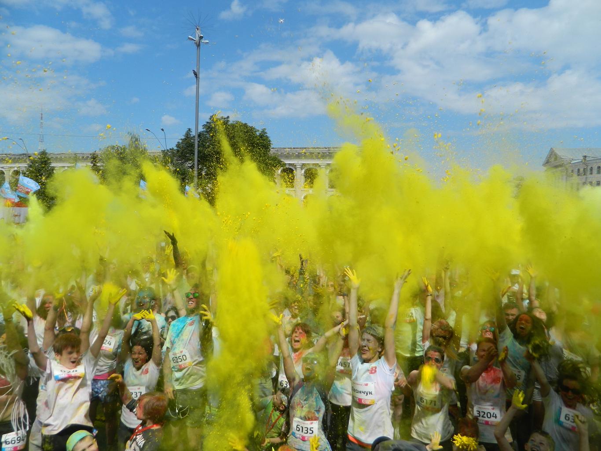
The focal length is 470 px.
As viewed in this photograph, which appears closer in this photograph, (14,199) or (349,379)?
(349,379)

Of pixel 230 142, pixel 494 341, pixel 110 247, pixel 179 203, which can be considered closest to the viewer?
pixel 494 341

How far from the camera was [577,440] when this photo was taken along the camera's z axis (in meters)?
2.75

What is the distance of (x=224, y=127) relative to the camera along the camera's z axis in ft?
38.8

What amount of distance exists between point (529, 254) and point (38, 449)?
4207 mm

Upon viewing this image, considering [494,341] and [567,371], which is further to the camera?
[494,341]

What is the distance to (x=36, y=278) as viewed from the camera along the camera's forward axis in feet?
15.7

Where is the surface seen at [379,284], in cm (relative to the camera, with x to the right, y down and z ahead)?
(82, 62, 486)

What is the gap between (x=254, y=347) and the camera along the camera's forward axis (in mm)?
3564

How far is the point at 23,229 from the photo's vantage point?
22.8ft

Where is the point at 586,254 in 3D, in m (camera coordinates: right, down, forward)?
(2.07, 0.21, 3.38)

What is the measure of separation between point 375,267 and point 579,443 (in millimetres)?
2656

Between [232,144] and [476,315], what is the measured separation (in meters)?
8.41

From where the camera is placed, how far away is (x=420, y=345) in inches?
174

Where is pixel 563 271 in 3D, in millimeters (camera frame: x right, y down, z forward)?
(2006, 352, 3561)

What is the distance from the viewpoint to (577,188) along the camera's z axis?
4121mm

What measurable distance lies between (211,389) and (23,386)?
4.47 feet

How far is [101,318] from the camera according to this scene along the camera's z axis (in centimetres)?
464

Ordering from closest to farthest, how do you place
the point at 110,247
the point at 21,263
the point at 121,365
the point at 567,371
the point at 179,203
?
the point at 567,371 < the point at 121,365 < the point at 21,263 < the point at 110,247 < the point at 179,203

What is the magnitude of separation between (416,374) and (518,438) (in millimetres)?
822

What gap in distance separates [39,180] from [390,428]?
17256mm

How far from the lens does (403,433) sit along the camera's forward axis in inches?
138

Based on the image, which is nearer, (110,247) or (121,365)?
(121,365)
